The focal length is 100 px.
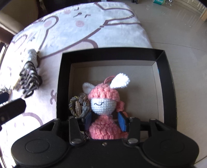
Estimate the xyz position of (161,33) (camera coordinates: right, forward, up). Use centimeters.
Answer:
(35.2, 45.3, 35.2)

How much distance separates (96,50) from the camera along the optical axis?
16.4cm

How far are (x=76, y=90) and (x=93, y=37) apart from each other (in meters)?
0.160

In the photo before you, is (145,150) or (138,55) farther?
(138,55)

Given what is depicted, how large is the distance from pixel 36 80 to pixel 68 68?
0.092 meters

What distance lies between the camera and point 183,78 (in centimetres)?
38.4

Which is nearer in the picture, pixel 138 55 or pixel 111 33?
pixel 138 55

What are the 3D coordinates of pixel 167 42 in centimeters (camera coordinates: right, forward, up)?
(36.9, 43.5, 27.5)

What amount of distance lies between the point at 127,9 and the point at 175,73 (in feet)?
1.239

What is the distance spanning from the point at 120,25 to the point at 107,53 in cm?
16.4

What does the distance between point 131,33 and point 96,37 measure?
10.4 centimetres

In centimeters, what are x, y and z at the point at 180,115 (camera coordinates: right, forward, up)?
(36.3, 34.5, -12.8)

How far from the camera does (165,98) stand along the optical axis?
161 mm

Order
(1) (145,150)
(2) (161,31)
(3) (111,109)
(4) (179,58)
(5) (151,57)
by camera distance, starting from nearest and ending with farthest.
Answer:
(1) (145,150), (3) (111,109), (5) (151,57), (4) (179,58), (2) (161,31)

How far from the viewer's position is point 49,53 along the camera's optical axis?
0.246m

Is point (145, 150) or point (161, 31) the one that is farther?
point (161, 31)

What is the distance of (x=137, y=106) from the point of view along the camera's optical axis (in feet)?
0.639

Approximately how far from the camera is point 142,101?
0.197 meters

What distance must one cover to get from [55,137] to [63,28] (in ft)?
1.149

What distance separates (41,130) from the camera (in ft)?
0.211

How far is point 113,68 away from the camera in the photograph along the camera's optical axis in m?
0.216

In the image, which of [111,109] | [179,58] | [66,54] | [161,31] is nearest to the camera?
[111,109]

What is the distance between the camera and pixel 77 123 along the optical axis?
0.081 m
